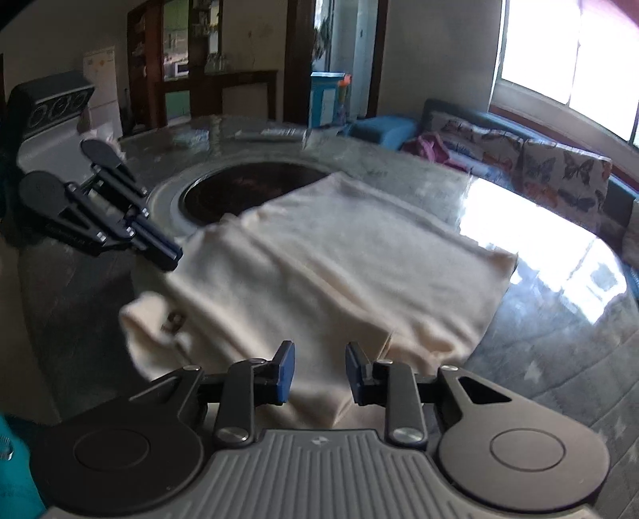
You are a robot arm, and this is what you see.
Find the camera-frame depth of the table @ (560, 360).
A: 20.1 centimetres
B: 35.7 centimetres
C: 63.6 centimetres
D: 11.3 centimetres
A
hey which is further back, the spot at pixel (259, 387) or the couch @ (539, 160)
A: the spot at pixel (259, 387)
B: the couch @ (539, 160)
B
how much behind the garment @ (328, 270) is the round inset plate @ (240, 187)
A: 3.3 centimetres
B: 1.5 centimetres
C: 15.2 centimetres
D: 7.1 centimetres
C
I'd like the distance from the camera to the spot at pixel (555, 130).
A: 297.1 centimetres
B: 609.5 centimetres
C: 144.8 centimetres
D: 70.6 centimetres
C
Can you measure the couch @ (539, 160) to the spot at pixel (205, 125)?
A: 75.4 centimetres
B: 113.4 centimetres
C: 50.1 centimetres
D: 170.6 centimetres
D
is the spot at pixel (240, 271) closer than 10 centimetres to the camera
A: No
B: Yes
A
